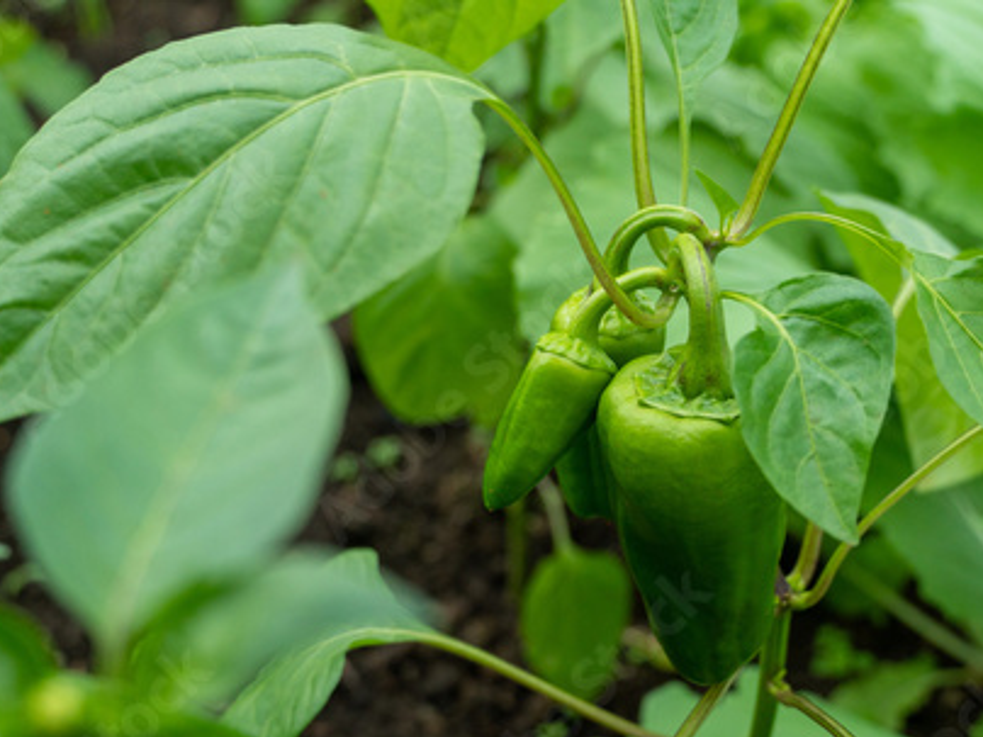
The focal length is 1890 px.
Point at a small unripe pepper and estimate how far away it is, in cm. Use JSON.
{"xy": [692, 494], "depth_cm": 38.7}
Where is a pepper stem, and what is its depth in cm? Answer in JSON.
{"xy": [704, 324], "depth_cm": 38.1}
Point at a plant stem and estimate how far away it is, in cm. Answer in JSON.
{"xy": [568, 699], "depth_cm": 48.7}
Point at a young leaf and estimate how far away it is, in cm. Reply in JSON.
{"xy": [200, 203], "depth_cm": 39.5}
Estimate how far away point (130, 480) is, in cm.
27.1
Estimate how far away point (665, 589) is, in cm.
42.5
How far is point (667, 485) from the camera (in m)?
0.39
